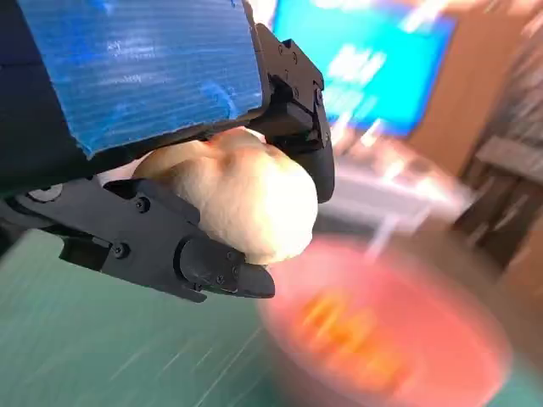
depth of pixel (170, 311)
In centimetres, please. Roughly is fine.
36 cm or so.

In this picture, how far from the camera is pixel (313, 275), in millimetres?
Depth: 355 mm.

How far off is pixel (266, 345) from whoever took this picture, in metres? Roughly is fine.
Its depth is about 0.36 m.

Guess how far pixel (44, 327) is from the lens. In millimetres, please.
Roughly 298 mm.

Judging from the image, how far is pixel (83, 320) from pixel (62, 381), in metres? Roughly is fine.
Approximately 0.07 m.

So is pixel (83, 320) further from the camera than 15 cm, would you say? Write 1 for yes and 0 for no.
1

